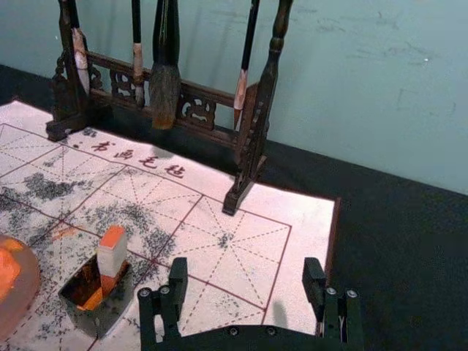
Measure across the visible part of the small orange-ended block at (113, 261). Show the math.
Real span ≈ 1.7 cm
Endpoints: (97, 261), (124, 261)
Span in pixels = 124 - 97 = 27 px
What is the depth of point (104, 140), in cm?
38.4
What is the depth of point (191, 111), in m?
0.32
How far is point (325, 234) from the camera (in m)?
0.29
